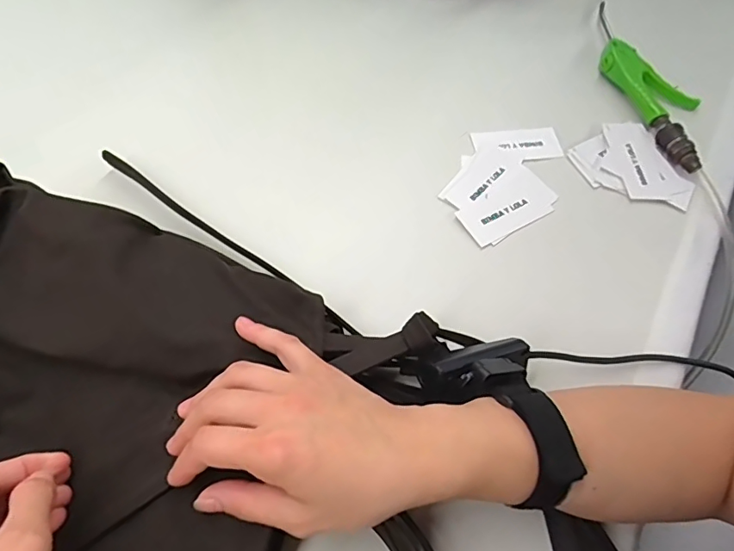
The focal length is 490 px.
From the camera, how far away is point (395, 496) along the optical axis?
0.797 feet

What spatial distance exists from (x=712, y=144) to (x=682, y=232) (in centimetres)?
10.3

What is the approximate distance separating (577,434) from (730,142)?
0.381m

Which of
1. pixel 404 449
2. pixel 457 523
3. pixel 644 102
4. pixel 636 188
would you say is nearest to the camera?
pixel 404 449

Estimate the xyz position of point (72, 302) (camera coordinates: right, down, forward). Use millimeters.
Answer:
(-184, 17, 309)

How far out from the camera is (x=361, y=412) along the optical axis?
0.845ft

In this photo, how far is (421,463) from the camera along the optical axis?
24.5 centimetres

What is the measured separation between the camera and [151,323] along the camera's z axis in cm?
30.4

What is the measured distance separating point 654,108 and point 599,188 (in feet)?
0.452

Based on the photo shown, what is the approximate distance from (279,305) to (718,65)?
0.703m

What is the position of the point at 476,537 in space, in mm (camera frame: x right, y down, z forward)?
(67, 159, 299)

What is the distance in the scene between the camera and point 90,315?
12.03 inches

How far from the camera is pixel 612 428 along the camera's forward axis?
26.9cm

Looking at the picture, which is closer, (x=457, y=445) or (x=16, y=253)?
(x=457, y=445)

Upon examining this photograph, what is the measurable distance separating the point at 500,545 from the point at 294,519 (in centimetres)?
13.3

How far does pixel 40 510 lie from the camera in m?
0.242

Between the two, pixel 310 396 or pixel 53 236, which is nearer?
pixel 310 396

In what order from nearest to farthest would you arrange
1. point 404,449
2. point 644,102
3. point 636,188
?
point 404,449 → point 636,188 → point 644,102

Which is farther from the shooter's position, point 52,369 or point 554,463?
point 52,369

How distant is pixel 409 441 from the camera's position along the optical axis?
250mm

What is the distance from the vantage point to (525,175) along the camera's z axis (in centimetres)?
46.7

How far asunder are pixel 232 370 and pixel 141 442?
0.081 m

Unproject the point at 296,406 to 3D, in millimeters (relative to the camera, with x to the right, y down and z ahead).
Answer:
(-35, 66, 249)
